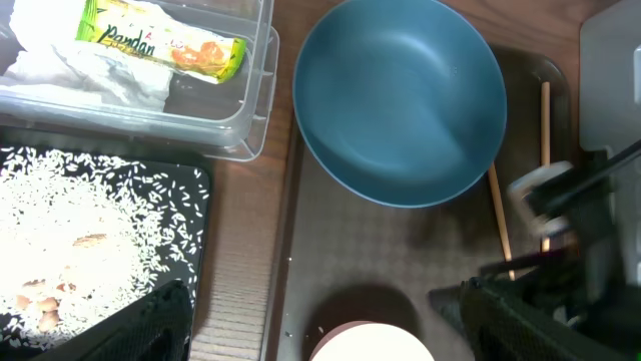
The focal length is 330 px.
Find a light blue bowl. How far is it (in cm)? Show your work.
Location: (402, 104)
Edge pixels: (294, 103), (506, 103)
Apparent size = 506 − 294 = 212 px
Actual size ≈ 19.8 cm
Depth = focal length × actual size ÷ apparent size = 330 × 19.8 ÷ 212 = 30.8 cm
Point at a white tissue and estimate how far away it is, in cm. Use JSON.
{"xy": [67, 70], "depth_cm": 26.8}
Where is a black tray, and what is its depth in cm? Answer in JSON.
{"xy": [368, 254], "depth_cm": 31.9}
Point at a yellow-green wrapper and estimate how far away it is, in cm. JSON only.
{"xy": [130, 25], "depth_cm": 28.7}
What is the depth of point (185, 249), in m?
0.293
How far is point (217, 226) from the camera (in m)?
0.301
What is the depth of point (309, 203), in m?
0.316
